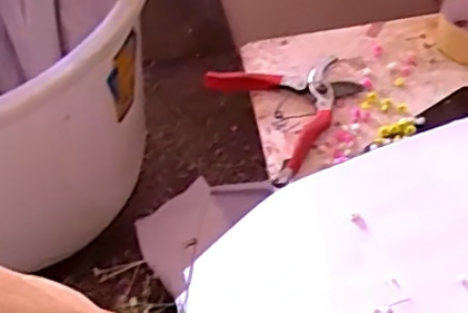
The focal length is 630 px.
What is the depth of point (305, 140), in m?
0.697
